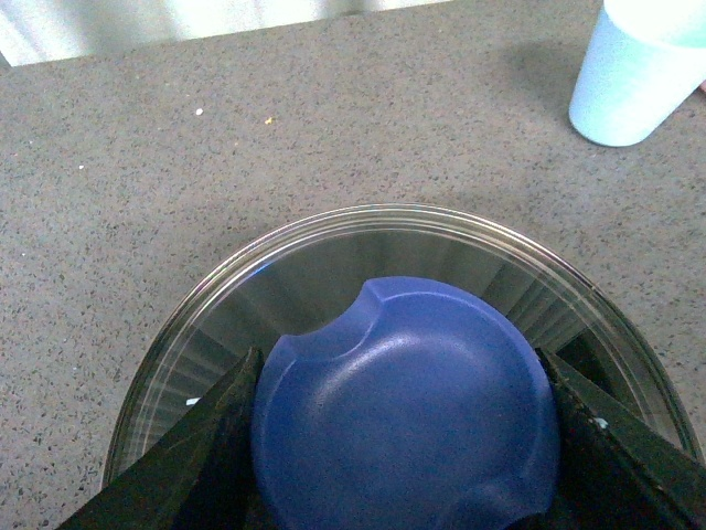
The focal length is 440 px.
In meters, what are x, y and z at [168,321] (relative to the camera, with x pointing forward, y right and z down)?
(0.144, -0.060, 0.017)

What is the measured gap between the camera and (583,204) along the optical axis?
282mm

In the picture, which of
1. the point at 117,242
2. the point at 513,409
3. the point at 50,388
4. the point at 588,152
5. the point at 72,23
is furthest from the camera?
the point at 72,23

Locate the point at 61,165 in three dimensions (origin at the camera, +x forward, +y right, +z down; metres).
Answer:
(0.318, -0.212, -0.078)

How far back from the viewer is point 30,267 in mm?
273

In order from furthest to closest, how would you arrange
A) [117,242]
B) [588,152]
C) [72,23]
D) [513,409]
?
[72,23] > [588,152] > [117,242] > [513,409]

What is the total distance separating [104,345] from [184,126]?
6.89 inches

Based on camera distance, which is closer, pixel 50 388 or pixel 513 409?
pixel 513 409

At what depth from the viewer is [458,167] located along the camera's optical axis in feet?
0.984

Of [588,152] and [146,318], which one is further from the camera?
[588,152]

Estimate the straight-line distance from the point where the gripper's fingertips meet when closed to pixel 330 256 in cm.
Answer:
6.4

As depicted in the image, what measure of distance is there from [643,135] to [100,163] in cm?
38.0

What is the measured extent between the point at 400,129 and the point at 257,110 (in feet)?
0.365

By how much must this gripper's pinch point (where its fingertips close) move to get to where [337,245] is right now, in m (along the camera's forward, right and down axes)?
(0.057, -0.014, -0.031)

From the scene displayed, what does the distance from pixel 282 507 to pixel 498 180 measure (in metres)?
0.264

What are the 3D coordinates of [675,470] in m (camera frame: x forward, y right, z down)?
(0.063, 0.047, 0.029)

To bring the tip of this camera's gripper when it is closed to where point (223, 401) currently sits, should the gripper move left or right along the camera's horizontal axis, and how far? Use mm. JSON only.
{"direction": "left", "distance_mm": 31}

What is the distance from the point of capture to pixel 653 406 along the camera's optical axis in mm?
125

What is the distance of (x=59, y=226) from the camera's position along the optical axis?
289mm

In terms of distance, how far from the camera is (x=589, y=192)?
0.941 feet

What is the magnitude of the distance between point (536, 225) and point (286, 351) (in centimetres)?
23.0

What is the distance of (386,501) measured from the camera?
0.079m

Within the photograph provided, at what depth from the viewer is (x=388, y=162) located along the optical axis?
0.998 ft

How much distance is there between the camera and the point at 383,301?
89 millimetres

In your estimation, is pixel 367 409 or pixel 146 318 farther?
pixel 146 318

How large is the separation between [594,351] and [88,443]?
0.230 m

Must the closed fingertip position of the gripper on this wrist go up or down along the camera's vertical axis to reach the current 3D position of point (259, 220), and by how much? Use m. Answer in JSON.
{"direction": "up", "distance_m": 0.054}
